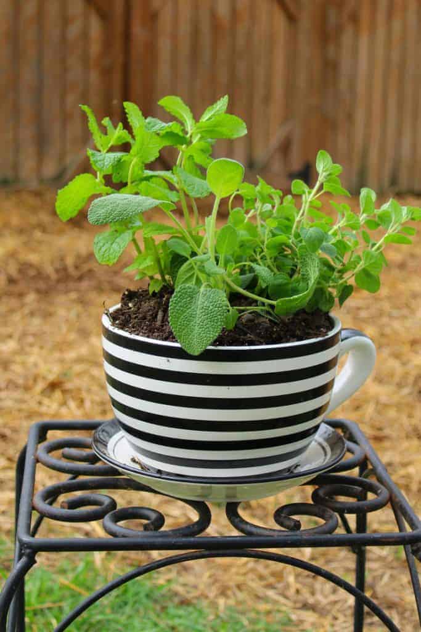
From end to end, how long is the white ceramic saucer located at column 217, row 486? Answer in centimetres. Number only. 20.8
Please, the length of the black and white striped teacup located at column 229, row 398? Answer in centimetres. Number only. 21.1
